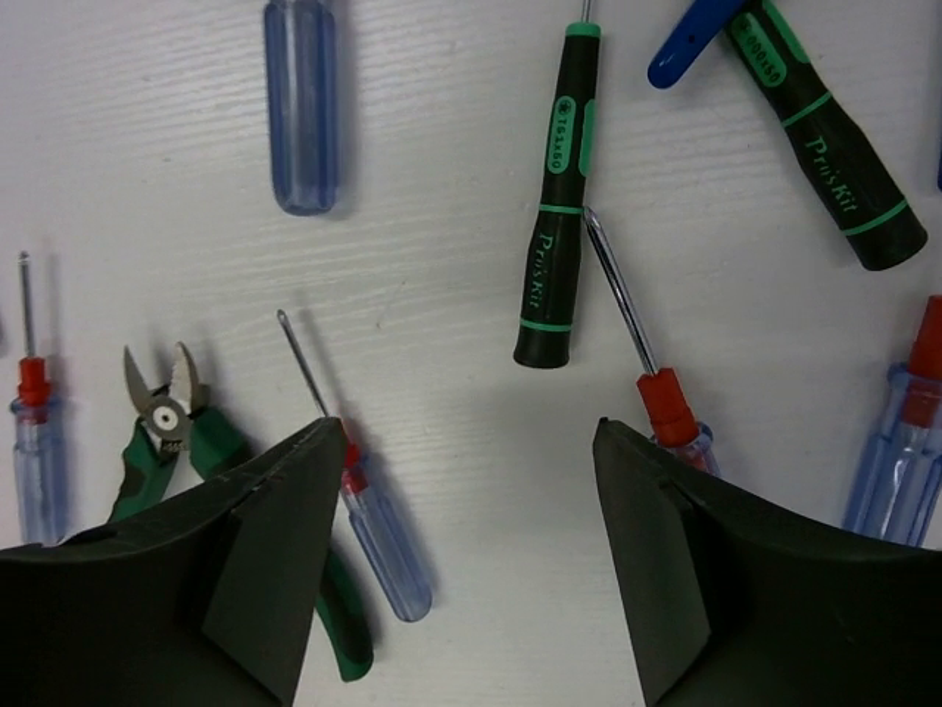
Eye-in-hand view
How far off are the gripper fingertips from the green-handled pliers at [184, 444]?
4.8 in
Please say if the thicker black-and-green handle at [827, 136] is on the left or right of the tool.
right
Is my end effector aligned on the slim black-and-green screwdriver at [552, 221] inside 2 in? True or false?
true
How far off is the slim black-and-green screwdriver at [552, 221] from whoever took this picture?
6.6 in
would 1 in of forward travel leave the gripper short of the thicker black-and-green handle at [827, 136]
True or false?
true
